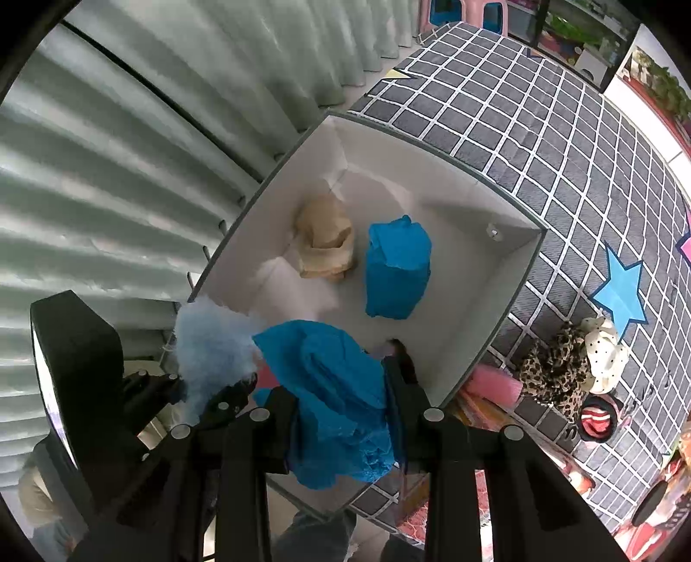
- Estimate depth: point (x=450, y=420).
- About 72 mm
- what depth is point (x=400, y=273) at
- About 191 mm
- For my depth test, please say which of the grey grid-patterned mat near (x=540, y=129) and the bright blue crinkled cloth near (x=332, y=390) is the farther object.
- The grey grid-patterned mat
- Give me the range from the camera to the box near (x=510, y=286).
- About 168 mm
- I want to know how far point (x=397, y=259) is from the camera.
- About 186 mm
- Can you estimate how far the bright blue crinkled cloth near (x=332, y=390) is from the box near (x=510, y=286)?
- About 150 mm
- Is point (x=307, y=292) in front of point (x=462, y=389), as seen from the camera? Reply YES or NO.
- NO
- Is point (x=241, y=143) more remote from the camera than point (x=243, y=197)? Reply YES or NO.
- NO
